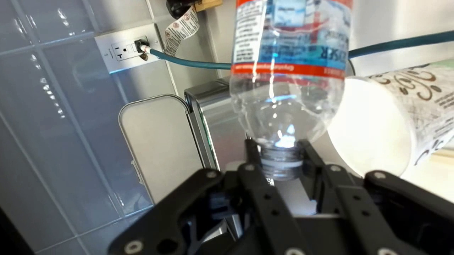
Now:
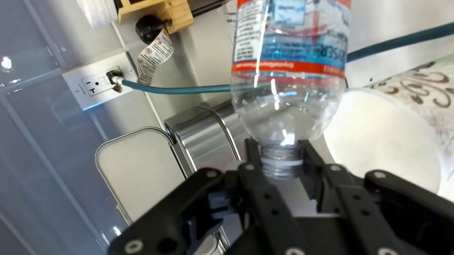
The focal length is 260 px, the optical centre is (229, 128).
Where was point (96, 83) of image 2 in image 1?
[124, 50]
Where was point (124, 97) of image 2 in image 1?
[149, 65]
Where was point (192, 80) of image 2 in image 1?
[211, 56]
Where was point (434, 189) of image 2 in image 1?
[405, 166]
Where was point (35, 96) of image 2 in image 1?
[69, 55]
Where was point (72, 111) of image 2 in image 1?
[96, 74]
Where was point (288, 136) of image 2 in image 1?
moved
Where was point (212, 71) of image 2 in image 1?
[231, 51]
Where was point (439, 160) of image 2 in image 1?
[412, 143]
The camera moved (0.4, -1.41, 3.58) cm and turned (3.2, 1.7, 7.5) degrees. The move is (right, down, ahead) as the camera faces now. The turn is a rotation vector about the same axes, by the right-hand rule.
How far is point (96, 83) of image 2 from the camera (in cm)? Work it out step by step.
Same point in image 1: (124, 50)
Lens distortion: small
Without the rotation = (124, 50) rotated by (-3.2, -1.7, -7.5) degrees = (108, 79)
Shift in x = 108 - 96 = 12 px
Pixels from centre = 108 - 229 = -121 px
Depth = (focal length * move right - pixels from centre * move ahead) / shift = (260 * 0.4 - (-121) * 3.58) / 12 = (104 - (-433.18)) / 12 = 537.18 / 12 = 44.8 cm
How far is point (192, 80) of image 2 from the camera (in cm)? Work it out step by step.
Same point in image 1: (211, 56)
Lens distortion: small
Without the rotation = (211, 56) rotated by (-3.2, -1.7, -7.5) degrees = (195, 75)
Shift in y = 75 - 80 = -5 px, too small to triangulate
Depth: about 52.8 cm
